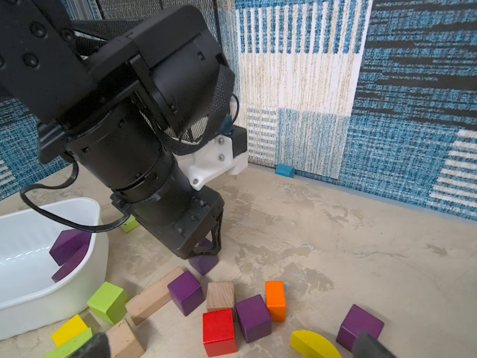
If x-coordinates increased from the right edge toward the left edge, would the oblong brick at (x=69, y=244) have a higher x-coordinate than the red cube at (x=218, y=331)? yes
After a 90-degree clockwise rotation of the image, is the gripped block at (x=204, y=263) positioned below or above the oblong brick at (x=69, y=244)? below
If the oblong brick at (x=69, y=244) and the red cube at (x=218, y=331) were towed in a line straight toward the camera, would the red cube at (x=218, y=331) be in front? yes
